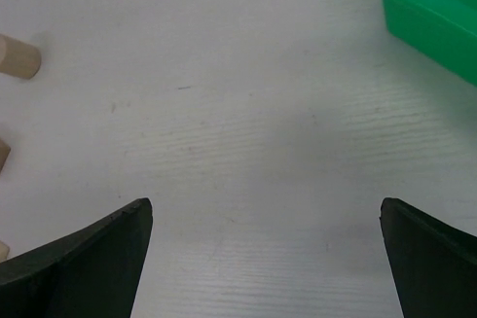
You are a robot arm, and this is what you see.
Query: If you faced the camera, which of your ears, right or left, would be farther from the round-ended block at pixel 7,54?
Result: Left.
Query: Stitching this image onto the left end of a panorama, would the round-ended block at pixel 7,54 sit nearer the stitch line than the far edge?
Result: No.
